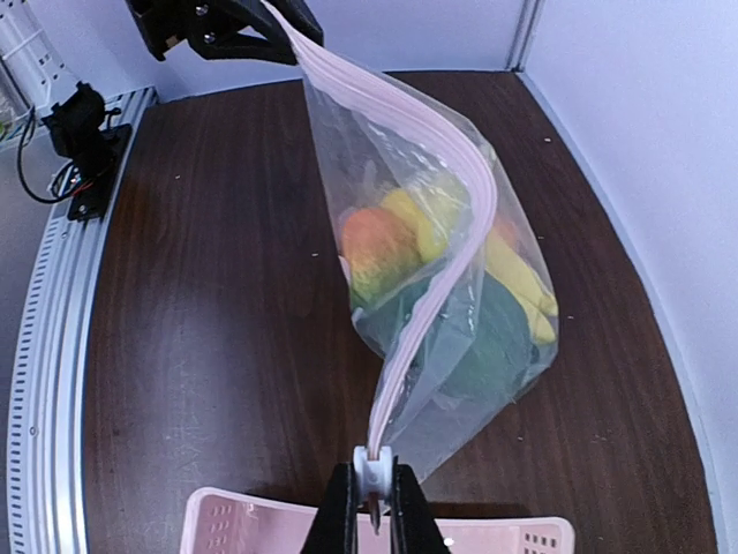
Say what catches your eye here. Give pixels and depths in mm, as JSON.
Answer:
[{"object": "white slider", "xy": [371, 468], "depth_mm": 86}]

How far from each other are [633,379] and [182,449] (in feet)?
1.617

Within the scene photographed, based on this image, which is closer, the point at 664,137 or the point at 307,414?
the point at 307,414

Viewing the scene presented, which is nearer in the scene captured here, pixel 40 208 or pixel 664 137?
pixel 664 137

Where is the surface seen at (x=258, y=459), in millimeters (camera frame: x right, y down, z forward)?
(-109, 173, 328)

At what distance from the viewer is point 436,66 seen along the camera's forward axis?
26.72 inches

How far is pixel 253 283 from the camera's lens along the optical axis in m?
0.417

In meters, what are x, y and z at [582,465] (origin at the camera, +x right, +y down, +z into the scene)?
(0.213, 0.195, 0.329)

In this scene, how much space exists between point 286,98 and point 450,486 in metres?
0.585

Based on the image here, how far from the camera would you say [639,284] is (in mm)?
435

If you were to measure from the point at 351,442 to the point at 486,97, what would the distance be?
0.566 metres

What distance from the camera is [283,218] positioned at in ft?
1.512

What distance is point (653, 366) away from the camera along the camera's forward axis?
38.1 cm

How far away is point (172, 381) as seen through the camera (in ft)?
1.177

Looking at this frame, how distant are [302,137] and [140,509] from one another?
50.8 centimetres

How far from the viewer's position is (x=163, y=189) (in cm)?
48.1

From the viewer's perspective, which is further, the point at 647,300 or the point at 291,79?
the point at 291,79

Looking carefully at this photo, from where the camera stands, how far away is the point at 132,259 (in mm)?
426
